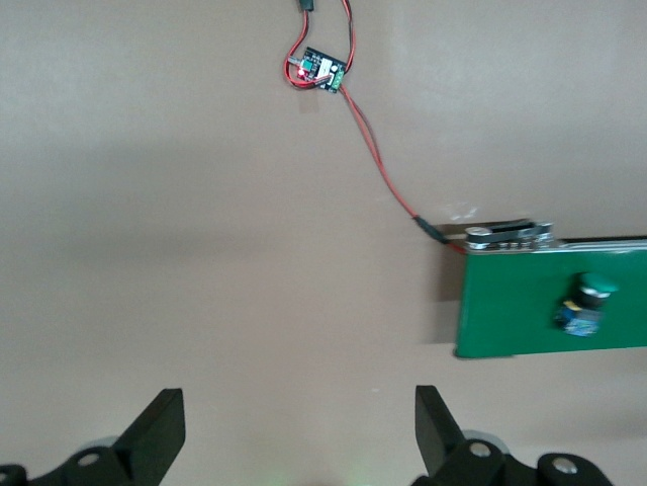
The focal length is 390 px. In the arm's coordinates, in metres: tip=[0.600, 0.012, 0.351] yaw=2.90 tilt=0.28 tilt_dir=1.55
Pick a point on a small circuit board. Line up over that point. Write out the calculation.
Small circuit board: pixel (319, 68)
Going straight down, the gripper lands at: (299, 196)
Error right in the image: about 0.028 m
Error up in the image: about 0.149 m
Image right, in the arm's axes = (cos(yaw), sin(yaw)) = (cos(2.90), sin(2.90)) = (-0.971, 0.239)
Image up, in the arm's axes = (-sin(yaw), cos(yaw)) = (-0.239, -0.971)
Move = error right * image right + error up * image up = 0.028 * (-0.971, 0.239) + 0.149 * (-0.239, -0.971) = (-0.063, -0.138) m
New position = tip + move = (0.600, 0.012) + (-0.063, -0.138) = (0.537, -0.126) m
Length of the move = sqrt((-0.063)^2 + (-0.138)^2) = 0.152 m
Already lined up (within 0.02 m)? 0.152 >= 0.02, so no
